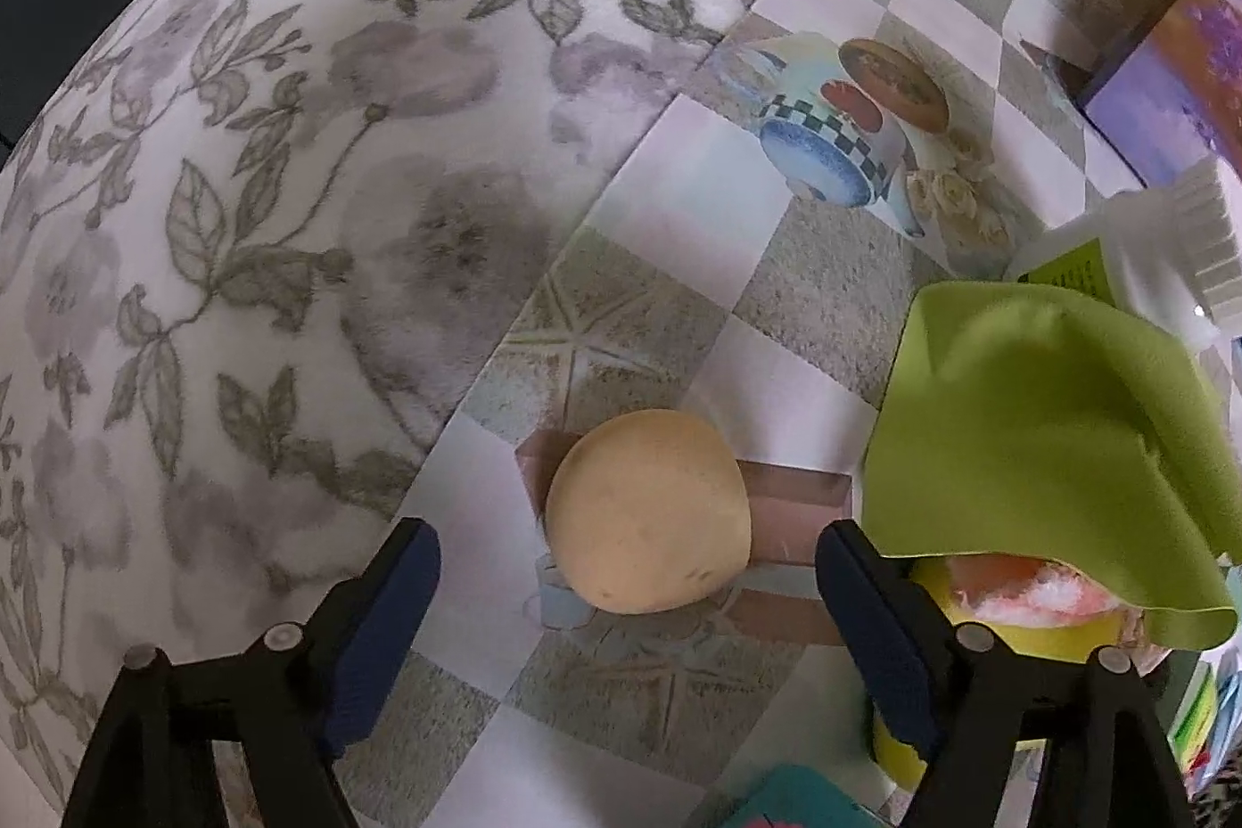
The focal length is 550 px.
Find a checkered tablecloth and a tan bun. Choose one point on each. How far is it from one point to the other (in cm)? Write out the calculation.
Checkered tablecloth: pixel (716, 321), depth: about 15.0 cm
Tan bun: pixel (651, 512), depth: about 12.2 cm
Gap across the image: about 5.1 cm
Depth gap = 15.0 - 12.2 = 2.8 cm
Straight-line distance = sqrt(gap across the image^2 + depth gap^2) = sqrt(5.1^2 + 2.8^2) = 5.8 cm
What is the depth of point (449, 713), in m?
0.122
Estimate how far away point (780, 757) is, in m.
0.129
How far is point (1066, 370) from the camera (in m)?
0.118
